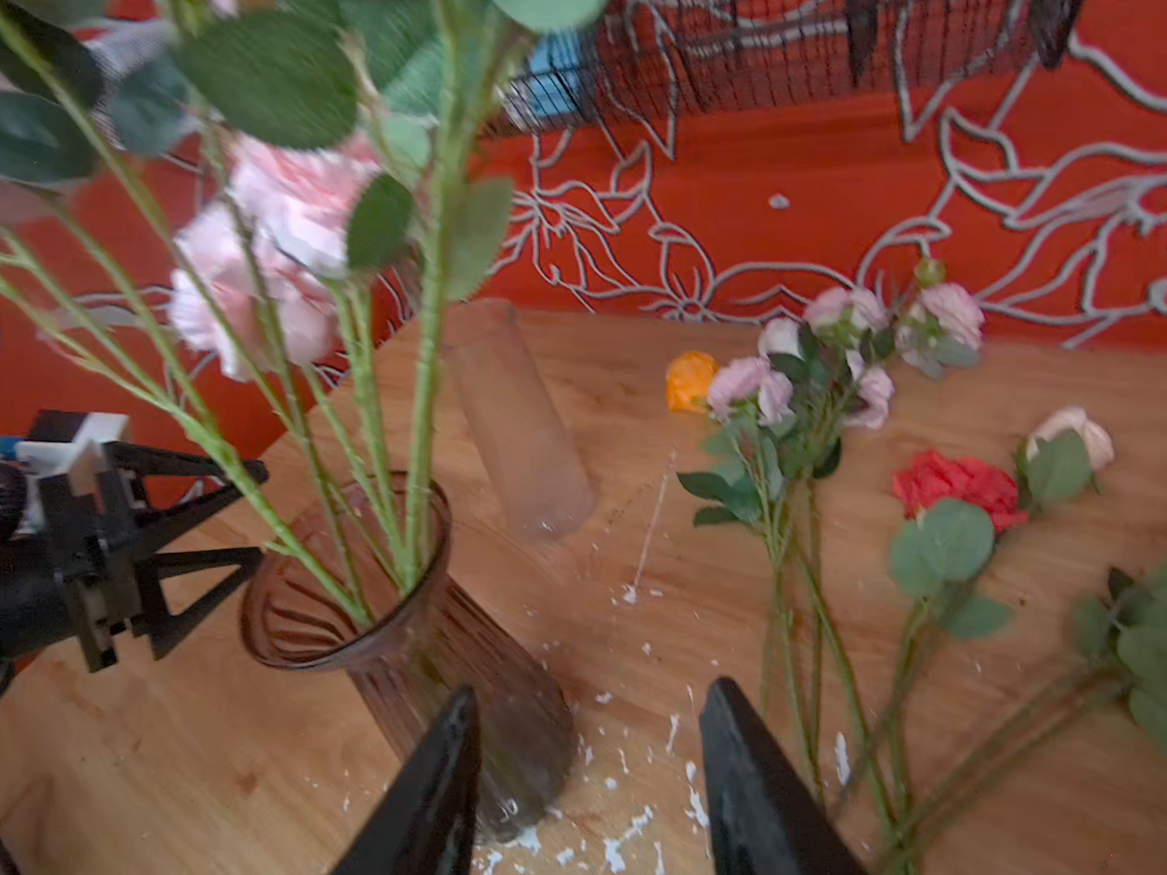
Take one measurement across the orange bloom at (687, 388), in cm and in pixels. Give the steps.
True size ≈ 6.1 cm
Edges: (680, 412), (699, 352)
Apparent size = sqrt((699 - 680)^2 + (412 - 352)^2) = 63 px
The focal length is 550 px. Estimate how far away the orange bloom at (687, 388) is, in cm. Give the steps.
Depth = focal length * true size / apparent size = 550 * 6.1 / 63 = 53.3 cm
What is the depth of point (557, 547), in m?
0.496
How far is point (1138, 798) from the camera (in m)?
0.284
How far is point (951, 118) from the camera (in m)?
0.478
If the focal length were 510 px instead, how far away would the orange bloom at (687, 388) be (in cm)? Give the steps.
Depth = focal length * true size / apparent size = 510 * 6.1 / 63 = 49.4 cm
